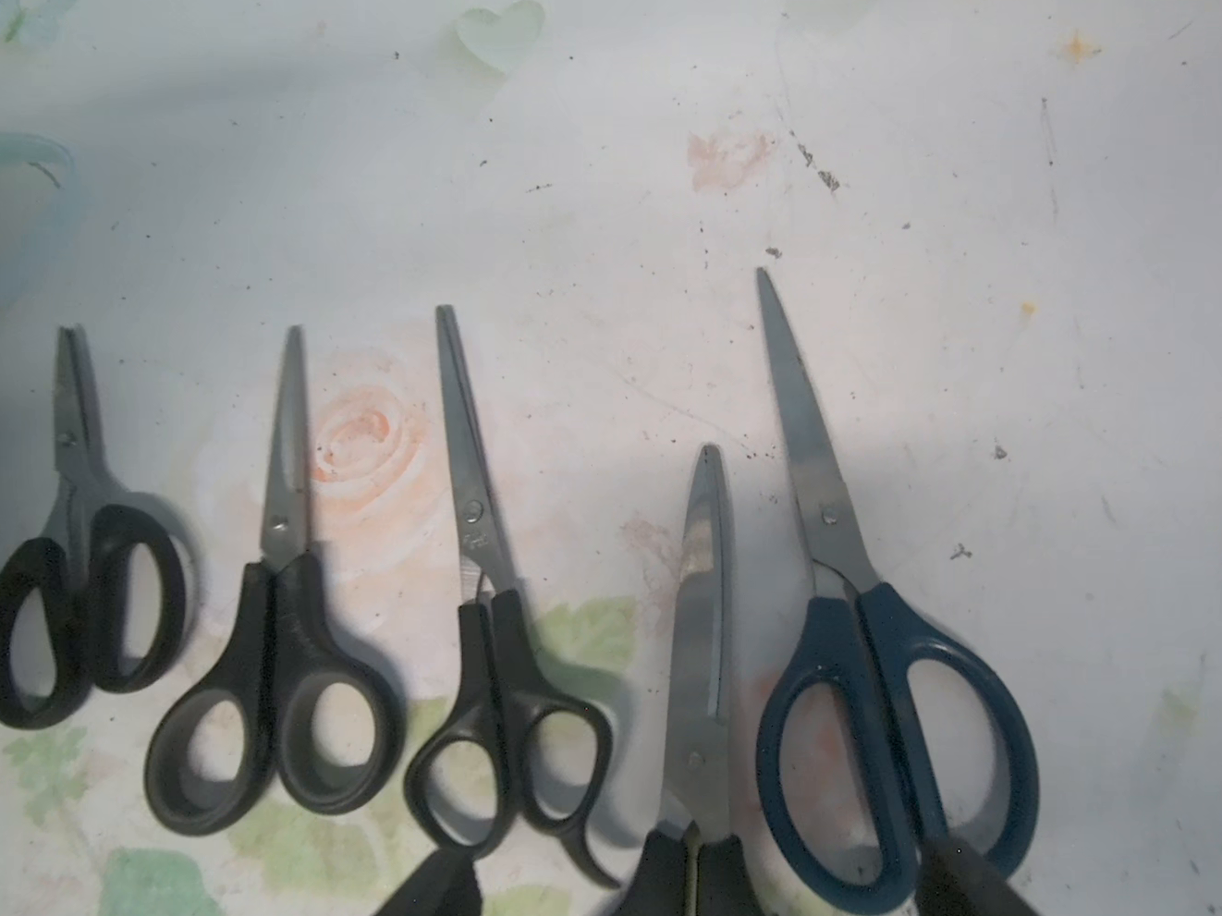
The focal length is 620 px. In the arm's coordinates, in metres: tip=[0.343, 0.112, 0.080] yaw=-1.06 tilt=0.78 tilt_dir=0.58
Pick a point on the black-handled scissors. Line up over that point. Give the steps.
Black-handled scissors: at (280, 664)
Spot straight below the gripper: (696, 808)
Offset right in the picture ≈ -0.114 m
Offset up in the picture ≈ 0.033 m
Picture right, in the arm's axes = (cos(yaw), sin(yaw)) = (cos(-1.06), sin(-1.06)) = (0.489, -0.872)
Picture up, in the arm's axes = (-sin(yaw), cos(yaw)) = (0.872, 0.489)
Move = offset right × picture right + offset up × picture up = -0.114 × (0.489, -0.872) + 0.033 × (0.872, 0.489) = (-0.027, 0.116) m
New position = tip + move = (0.343, 0.112) + (-0.027, 0.116) = (0.316, 0.228) m
Length of the move = √((-0.027)² + 0.116²) = 0.119 m
Lined up before moving (within 0.02 m)? 0.119 ≥ 0.02, so no
